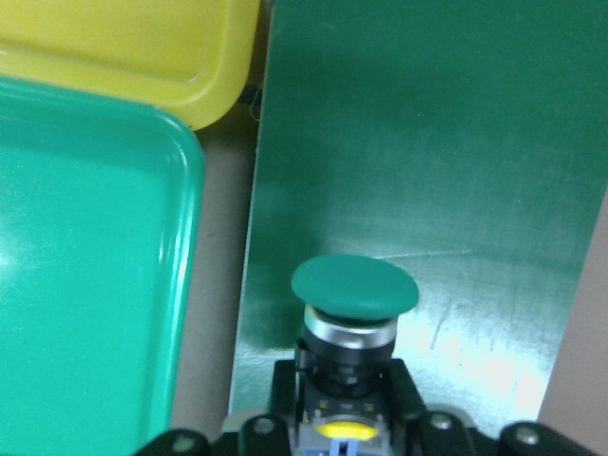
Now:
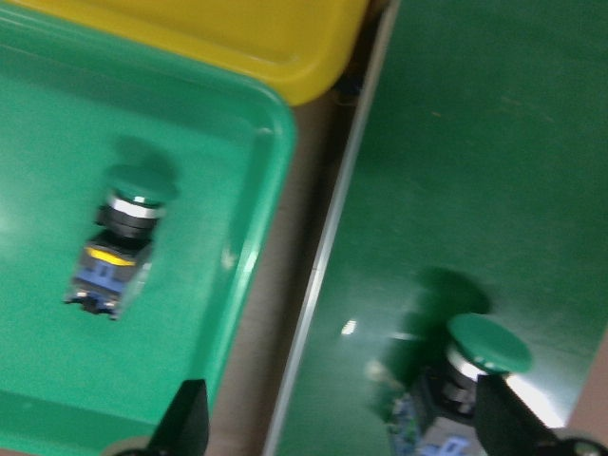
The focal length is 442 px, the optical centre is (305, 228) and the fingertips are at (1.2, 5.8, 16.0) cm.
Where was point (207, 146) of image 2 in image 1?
[122, 179]
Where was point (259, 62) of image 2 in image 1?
[163, 85]
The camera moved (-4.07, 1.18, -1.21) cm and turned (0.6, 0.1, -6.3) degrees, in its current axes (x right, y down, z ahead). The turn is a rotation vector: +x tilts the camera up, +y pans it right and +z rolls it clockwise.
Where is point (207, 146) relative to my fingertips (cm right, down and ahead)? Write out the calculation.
In image 1: (122, 179)
Lens distortion: small
Without the rotation = (122, 179) rotated by (-0.6, -0.1, 6.3) degrees = (128, 164)
Disparity in x = 128 - 207 = -79 px
Pixels from centre = 128 - 305 = -177 px
Depth = (focal length * move right - pixels from centre * move ahead) / disparity = (442 * (-4.07) - (-177) * (-1.21)) / (-79) = (-1798.94 - 214.17) / (-79) = -2013.11 / (-79) = 25.5 cm
Right of the camera = (x - centre x) * depth / focal length = (207 - 305) * 25.5 / 442 = -5.7 cm
Down from the camera = (y - centre y) * depth / focal length = (146 - 228) * 25.5 / 442 = -4.7 cm
Offset = (right, down, depth) - fingertips = (-5.7, -4.7, 25.5) - (1.2, 5.8, 16.0) = (-6.9, -10.5, 9.5) cm
Between the fingers? no
